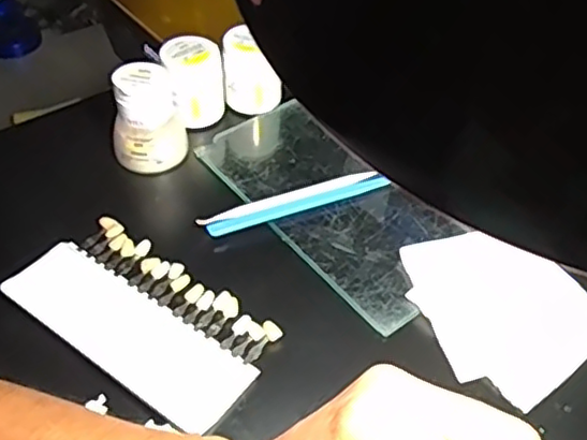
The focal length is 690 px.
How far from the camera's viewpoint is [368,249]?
43.8 cm

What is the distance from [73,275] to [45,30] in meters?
0.606

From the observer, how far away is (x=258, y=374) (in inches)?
14.96

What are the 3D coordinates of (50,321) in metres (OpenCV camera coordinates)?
(-0.137, 0.057, 0.392)

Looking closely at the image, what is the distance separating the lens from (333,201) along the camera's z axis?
46.2 centimetres

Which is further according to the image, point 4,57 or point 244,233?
point 4,57

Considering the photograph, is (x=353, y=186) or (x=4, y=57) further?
(x=4, y=57)

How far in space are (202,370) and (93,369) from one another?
0.057 metres

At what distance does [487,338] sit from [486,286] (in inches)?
1.37

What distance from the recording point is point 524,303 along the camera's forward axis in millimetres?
408

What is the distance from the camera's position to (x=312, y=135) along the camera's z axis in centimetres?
50.2

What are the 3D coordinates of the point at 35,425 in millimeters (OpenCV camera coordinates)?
(-104, 83, 280)

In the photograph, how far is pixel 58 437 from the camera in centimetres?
27.2

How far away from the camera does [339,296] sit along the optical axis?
412 mm

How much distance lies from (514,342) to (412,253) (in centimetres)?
8.1

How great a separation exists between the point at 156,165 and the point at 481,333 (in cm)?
24.2

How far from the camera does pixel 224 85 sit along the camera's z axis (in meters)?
0.512

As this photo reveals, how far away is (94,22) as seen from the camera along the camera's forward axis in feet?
3.079

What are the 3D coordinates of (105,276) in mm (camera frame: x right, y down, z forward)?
(-113, 34, 417)

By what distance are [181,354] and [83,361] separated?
0.170ft

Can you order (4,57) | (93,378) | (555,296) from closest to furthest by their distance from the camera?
(93,378)
(555,296)
(4,57)

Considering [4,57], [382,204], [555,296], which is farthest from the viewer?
[4,57]

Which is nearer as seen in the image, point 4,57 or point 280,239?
point 280,239
